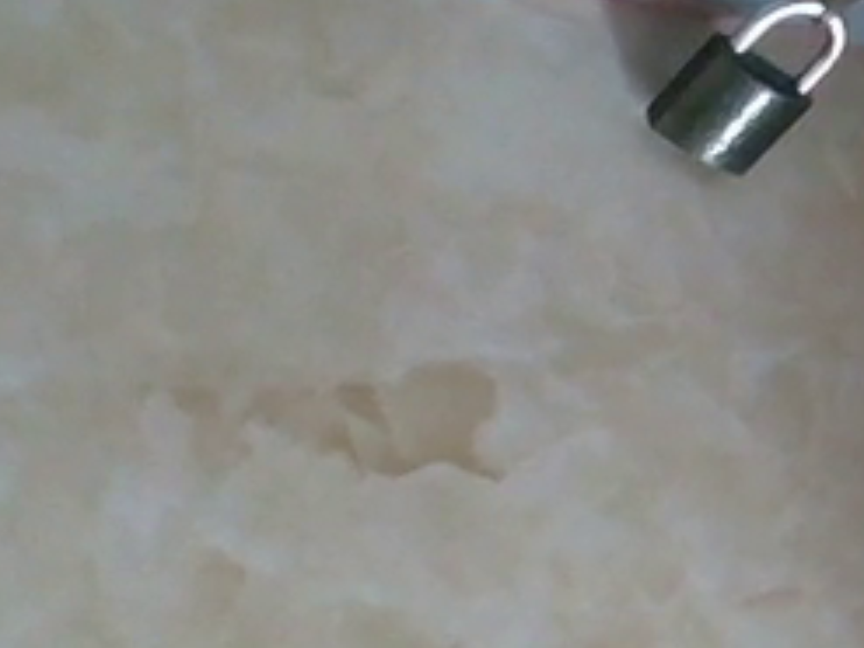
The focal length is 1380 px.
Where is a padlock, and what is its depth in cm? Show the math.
Position in the image: (725, 110)
Edges: (710, 38), (798, 118)
Span in pixels = √((798 − 710)² + (118 − 38)²) = 119 px
Physical span ≈ 3.0 cm
Distance from the camera = focal length × physical span ÷ span in pixels = 1380 × 3.0 ÷ 119 = 34.8 cm
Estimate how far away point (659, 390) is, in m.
0.35
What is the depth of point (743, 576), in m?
0.37
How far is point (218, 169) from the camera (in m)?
0.29
